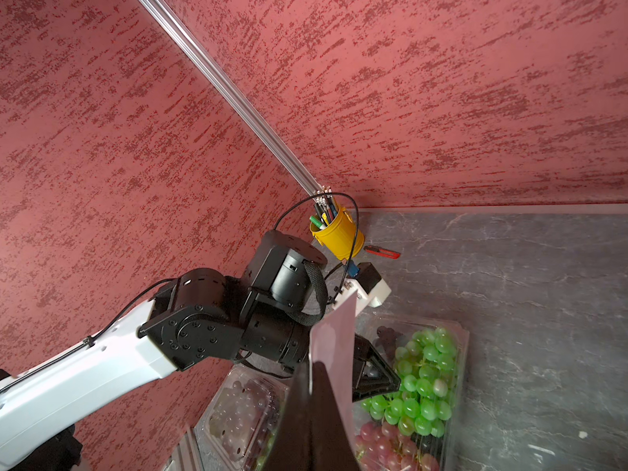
Query: how far past pixel (489, 393) is pixel (115, 244), depth-wise
Give it in millimeters. A rough figure will do.
Result: 242 mm, approximately.
Query: Along the viewing direction, how far away is pixel (488, 19)? Give it in millimeters. A rough figure will do.
Result: Approximately 311 mm.
Query: Say the depth of pixel (570, 91). Give it in millimeters. A rough figure will do.
Result: Depth: 327 mm.
